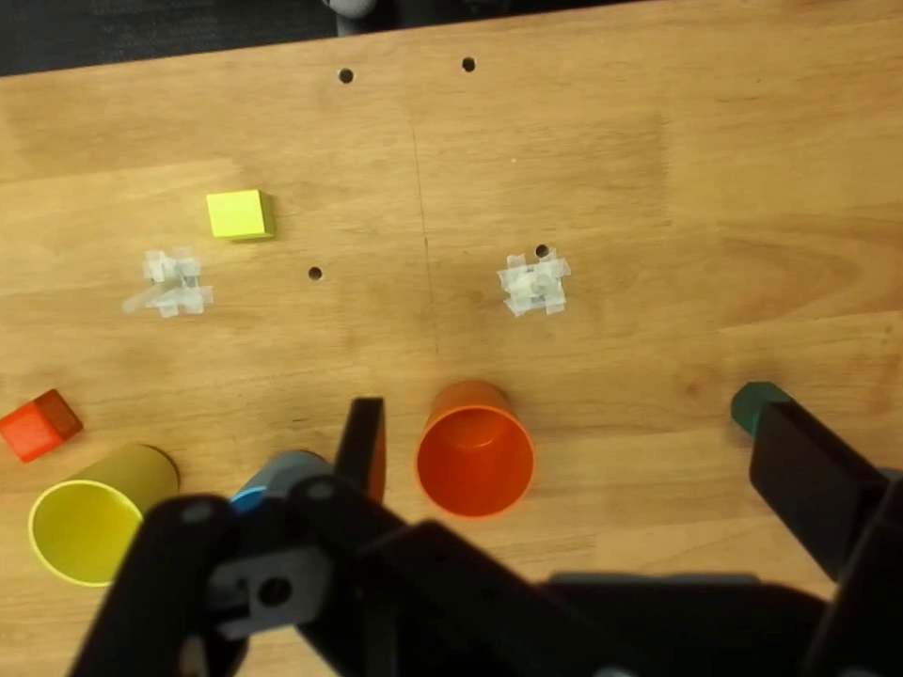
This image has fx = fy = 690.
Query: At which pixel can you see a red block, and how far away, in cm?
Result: (32, 430), 49.0 centimeters
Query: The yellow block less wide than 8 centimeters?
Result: yes
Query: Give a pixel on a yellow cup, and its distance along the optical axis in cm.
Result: (85, 530), 49.3 centimeters
